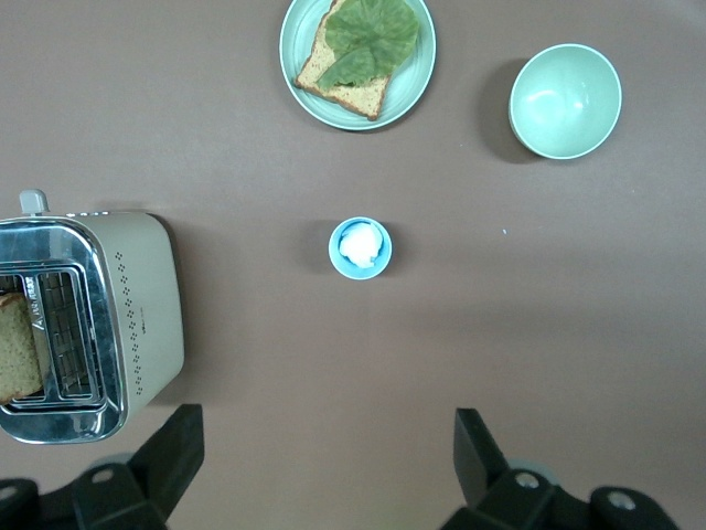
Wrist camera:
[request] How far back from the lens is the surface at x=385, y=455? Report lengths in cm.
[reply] 65.7
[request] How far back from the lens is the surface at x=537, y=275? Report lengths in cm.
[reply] 60.6
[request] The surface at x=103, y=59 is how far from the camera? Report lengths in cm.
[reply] 56.8
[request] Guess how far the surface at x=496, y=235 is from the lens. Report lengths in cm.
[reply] 59.8
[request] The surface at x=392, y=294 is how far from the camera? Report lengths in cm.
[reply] 61.5
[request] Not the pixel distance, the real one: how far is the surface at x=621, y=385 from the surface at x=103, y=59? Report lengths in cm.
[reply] 86.7
